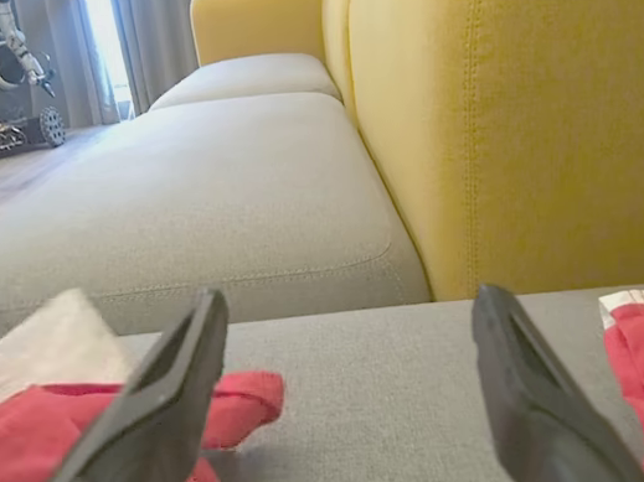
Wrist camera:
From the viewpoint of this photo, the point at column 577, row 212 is 52.8 cm away.
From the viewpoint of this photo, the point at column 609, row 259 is 54.5 cm away.
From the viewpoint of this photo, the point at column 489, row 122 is 50.8 cm away.
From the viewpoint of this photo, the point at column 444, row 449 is 27.2 cm away.
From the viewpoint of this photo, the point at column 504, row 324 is 9.4 cm away.
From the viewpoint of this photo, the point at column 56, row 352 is 29.7 cm away.
